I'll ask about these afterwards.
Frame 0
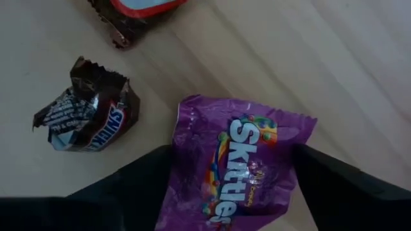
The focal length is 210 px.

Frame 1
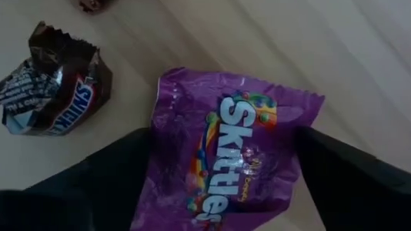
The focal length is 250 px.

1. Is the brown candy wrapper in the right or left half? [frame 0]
Left.
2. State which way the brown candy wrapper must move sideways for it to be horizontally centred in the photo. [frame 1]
Right.
